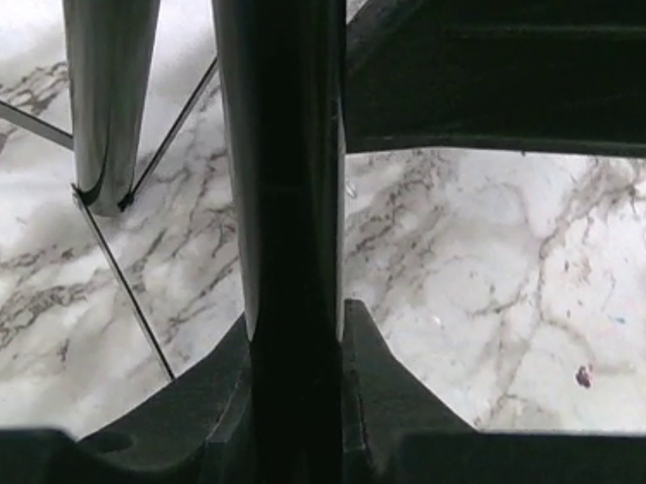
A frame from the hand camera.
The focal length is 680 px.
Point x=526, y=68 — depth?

0.116 meters

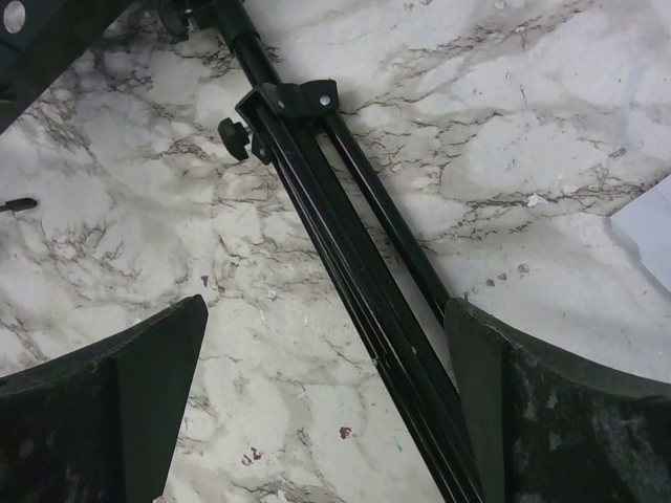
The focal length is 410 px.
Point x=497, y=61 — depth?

0.224 meters

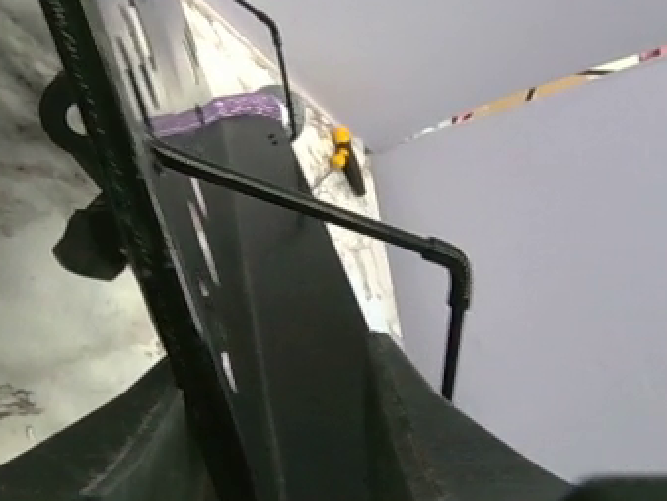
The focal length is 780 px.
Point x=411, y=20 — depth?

0.714 meters

